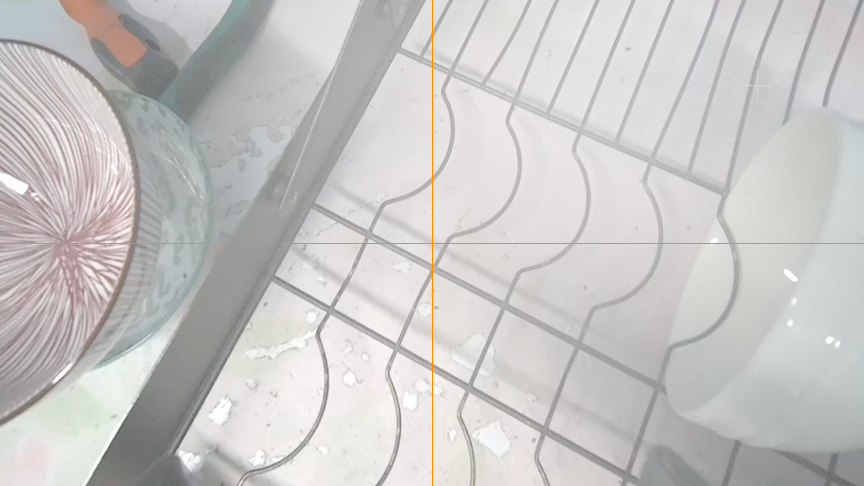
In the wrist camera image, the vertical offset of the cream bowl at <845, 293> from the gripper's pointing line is 0.4cm up.
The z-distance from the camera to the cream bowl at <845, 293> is 13.4cm.
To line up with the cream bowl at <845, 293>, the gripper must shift right.
